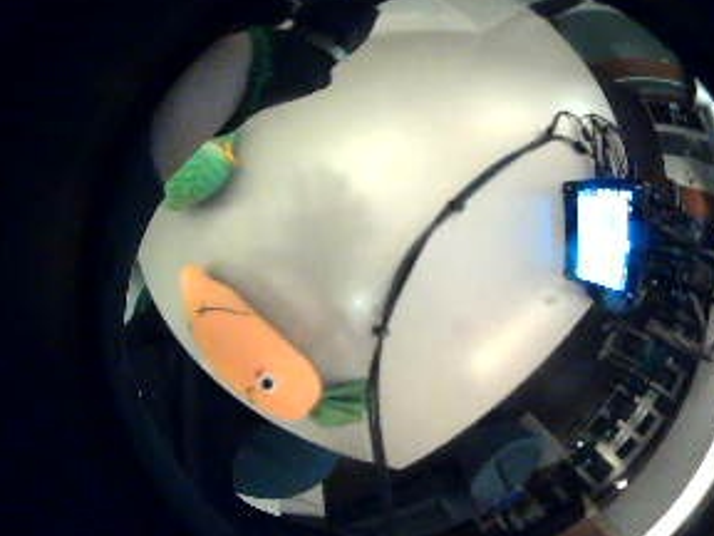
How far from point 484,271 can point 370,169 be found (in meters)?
0.14

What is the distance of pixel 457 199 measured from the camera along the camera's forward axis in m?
0.15

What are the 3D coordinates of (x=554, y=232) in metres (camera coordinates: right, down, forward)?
(0.216, -0.048, 0.150)

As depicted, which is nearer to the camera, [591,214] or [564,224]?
[591,214]

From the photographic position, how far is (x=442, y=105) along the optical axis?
145 millimetres

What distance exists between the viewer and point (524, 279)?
0.16 metres

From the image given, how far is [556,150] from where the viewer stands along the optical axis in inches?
5.18

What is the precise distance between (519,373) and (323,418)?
25.4 centimetres

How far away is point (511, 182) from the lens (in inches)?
5.93

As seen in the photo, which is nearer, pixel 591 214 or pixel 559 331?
pixel 591 214

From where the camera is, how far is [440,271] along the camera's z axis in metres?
0.17

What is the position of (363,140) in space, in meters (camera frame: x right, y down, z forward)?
(-0.002, -0.113, 0.161)

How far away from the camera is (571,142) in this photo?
0.12 meters

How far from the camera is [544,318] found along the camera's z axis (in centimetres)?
16.7

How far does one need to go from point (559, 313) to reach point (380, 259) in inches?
9.57

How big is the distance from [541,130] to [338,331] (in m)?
0.32

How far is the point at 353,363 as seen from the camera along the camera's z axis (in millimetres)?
193

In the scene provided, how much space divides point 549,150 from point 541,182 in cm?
5.1

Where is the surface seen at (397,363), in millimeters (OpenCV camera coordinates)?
(38, 98, 191)

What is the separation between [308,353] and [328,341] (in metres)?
0.03
